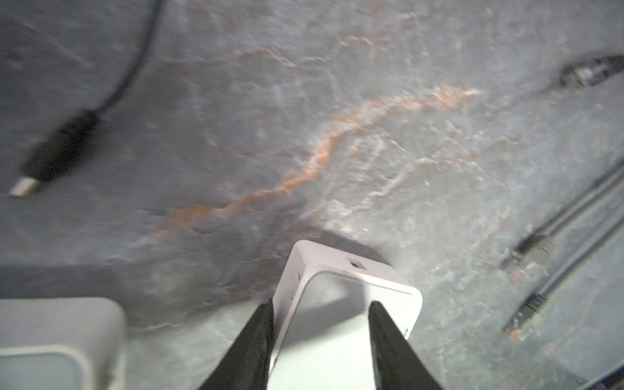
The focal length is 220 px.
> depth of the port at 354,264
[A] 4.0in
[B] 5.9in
[A] 4.0in
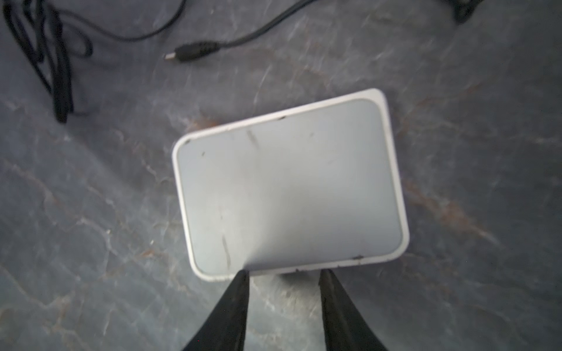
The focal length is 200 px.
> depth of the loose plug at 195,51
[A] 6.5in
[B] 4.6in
[B] 4.6in
